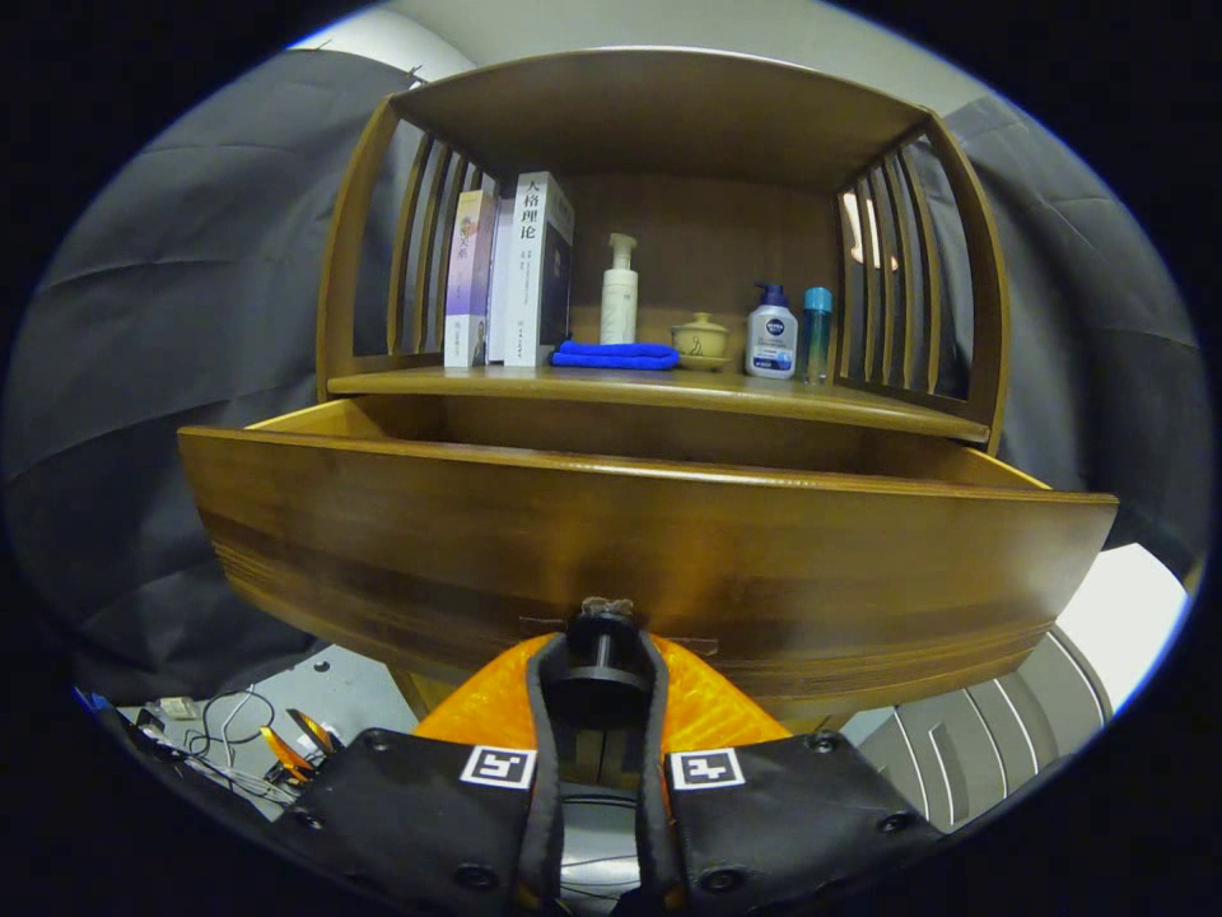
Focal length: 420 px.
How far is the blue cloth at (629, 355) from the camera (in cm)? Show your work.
True size: about 13.0 cm
Endpoints: (554, 353), (677, 357)
Size in the image = sqrt((677 - 554)^2 + (357 - 353)^2) = 123 px
Depth = focal length * true size / size in the image = 420 * 13.0 / 123 = 44.4 cm
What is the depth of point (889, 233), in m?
0.321
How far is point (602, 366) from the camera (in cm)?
41.8
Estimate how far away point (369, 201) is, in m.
0.246
